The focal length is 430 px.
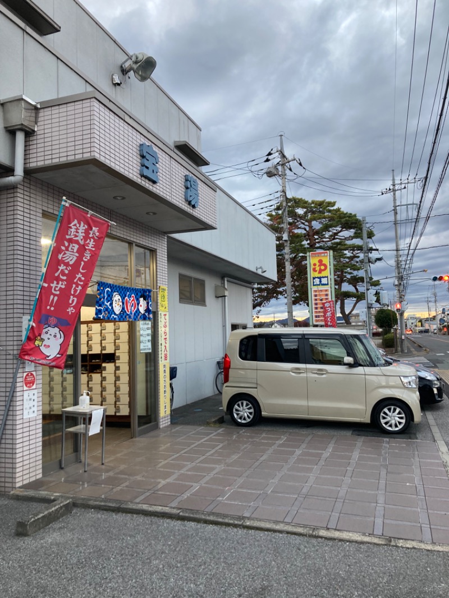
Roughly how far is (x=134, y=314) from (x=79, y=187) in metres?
2.35

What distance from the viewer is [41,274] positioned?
533 centimetres

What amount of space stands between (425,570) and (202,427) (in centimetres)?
527

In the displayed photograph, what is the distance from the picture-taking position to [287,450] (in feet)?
20.9

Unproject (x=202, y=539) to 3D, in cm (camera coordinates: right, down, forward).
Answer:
(-19, 210, 376)

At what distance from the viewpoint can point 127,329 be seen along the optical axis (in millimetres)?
7953

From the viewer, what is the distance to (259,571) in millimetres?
3238

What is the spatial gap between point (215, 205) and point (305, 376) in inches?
143

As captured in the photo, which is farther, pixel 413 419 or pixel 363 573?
pixel 413 419

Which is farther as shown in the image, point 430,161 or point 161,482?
point 430,161

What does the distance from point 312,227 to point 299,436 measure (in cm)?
2414

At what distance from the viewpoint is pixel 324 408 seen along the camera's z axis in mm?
7363

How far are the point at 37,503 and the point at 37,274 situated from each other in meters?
2.63

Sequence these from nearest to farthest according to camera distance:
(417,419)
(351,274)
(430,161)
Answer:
(417,419)
(430,161)
(351,274)

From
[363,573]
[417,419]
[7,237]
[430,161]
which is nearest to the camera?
[363,573]

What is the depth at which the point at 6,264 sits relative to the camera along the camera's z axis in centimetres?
513

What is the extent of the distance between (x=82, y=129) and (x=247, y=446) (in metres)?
4.96

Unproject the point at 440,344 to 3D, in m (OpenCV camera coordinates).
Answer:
(20.20, 4.22, 40.28)

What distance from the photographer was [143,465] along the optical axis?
228 inches

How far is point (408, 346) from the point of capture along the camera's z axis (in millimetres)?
37375

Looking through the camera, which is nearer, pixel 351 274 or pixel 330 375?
pixel 330 375

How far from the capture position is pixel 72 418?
6.04 meters

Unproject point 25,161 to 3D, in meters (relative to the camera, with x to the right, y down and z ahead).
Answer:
(-2.32, -1.60, 5.04)
